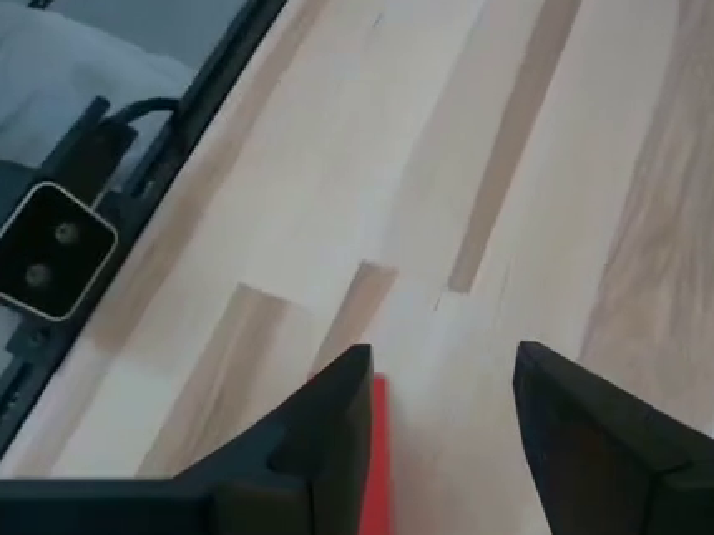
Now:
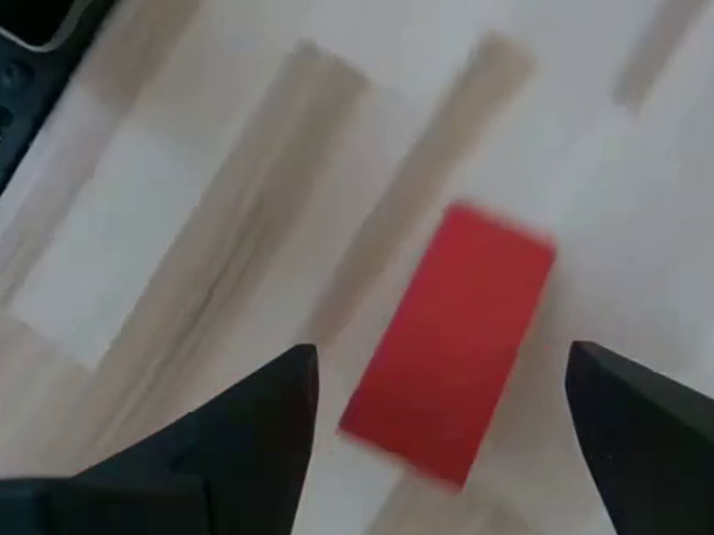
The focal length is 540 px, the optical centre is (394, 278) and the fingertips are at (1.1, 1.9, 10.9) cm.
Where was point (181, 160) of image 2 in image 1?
[157, 377]
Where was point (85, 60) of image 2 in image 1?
[89, 321]
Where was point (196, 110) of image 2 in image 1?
[168, 342]
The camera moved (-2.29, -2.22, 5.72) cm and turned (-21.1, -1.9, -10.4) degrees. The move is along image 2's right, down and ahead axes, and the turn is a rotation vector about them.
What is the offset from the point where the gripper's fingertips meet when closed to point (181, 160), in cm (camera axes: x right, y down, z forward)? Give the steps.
Same point in image 1: (157, 377)
Lens distortion: small
Corrected for the turn = (157, 377) rotated by (21.1, 1.9, 10.4) degrees = (179, 134)
Shift in y = 134 − 160 = -26 px
Pixels from centre = 134 − 278 = -144 px
Depth = (focal length × move down − pixels from centre × move ahead) / shift = (540 × (-2.22) − (-144) × 5.72) / (-26) = (-1198.8 − (-823.68)) / (-26) = -375.12 / (-26) = 14.4 cm
Right of the camera = (x − centre x) × depth / focal length = (181 − 394) × 14.4 / 540 = -5.7 cm
Down from the camera = (y − centre y) × depth / focal length = (160 − 278) × 14.4 / 540 = -3.1 cm
From the fingertips = (right, down, depth) − fingertips = (-5.7, -3.1, 14.4) − (1.1, 1.9, 10.9) = (-6.8, -5.0, 3.5) cm
Between the fingers? no
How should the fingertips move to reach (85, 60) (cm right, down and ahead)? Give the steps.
Same point in image 1: (89, 321)
Lens distortion: small
Corrected for the turn = (89, 321) rotated by (21.1, 1.9, 10.4) degrees = (111, 62)
Shift in x = 111 − 85 = 26 px
Pixels from centre = 111 − 394 = -283 px
Depth = (focal length × move right − pixels from centre × move ahead) / shift = (540 × (-2.29) − (-283) × 5.72) / 26 = (-1236.6 − (-1618.76)) / 26 = 382.16 / 26 = 14.7 cm
Right of the camera ≈ -8.6 cm
Down from the camera ≈ -6.0 cm
From the fingertips = (right, down, depth) − fingertips = (-8.6, -6.0, 14.7) − (1.1, 1.9, 10.9) = (-9.7, -7.9, 3.8) cm
Between the fingers? no
